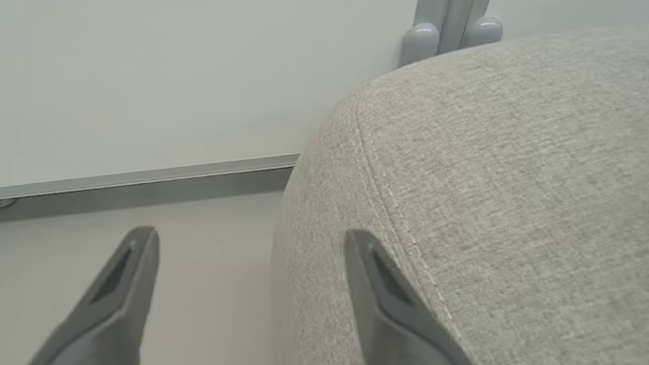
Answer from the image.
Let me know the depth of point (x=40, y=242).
56.7 centimeters.
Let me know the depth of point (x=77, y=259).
55.1 centimeters.
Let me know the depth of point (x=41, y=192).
55.2 centimeters.
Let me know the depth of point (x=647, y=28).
27.5 centimeters.
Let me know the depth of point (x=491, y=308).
15.5 centimeters.
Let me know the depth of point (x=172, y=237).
59.0 centimeters.
